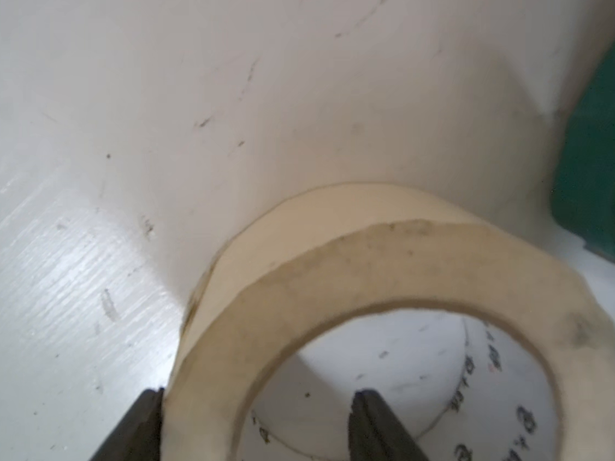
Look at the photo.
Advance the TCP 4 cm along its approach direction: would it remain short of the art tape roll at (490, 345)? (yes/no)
No
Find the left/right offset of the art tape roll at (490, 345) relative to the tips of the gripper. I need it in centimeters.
About 6.8 cm right.
